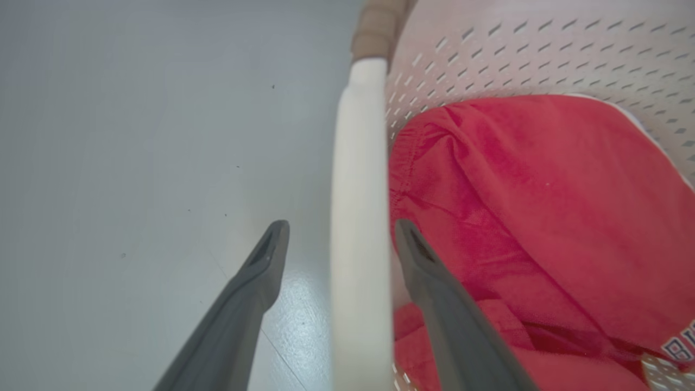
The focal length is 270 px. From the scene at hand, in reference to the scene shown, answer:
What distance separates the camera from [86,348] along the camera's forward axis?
7.06 inches

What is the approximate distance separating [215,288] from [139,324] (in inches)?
2.47

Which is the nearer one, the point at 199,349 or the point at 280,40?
the point at 199,349

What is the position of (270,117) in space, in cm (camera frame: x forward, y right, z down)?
(19.1, -5.5, -5.0)

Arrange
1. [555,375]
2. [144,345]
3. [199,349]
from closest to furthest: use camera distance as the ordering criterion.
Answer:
[199,349], [555,375], [144,345]

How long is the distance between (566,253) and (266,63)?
0.219 meters

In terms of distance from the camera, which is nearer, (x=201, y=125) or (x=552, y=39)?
(x=552, y=39)

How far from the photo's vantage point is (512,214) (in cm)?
13.1

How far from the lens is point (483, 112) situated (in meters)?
0.141

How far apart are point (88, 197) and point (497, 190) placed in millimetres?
273

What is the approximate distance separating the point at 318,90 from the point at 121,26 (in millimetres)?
169

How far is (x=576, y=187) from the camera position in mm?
132

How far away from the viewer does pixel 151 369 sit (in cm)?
17.8

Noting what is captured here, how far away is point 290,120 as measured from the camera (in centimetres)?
19.0

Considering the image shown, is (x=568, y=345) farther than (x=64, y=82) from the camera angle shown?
No

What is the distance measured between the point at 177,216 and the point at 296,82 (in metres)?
0.128

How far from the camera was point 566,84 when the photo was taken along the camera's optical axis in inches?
5.57

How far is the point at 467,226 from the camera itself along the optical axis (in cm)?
14.0

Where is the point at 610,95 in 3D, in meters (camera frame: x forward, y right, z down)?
(0.144, 0.152, -0.052)

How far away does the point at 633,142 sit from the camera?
0.136 meters

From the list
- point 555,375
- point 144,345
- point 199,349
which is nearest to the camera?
point 199,349

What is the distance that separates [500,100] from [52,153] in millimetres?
318

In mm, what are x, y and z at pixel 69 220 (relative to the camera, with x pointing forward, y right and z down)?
(188, -206, 25)
